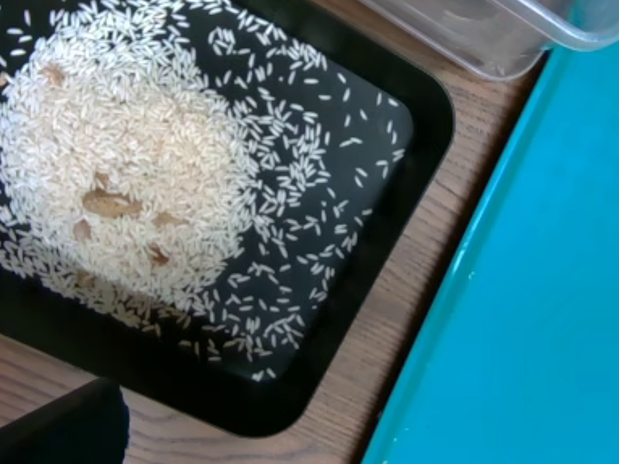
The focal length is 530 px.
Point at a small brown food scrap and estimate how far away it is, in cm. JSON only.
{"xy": [107, 204], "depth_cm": 25.2}
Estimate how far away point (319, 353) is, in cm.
26.8
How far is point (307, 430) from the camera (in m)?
0.286
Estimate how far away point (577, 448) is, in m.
0.308
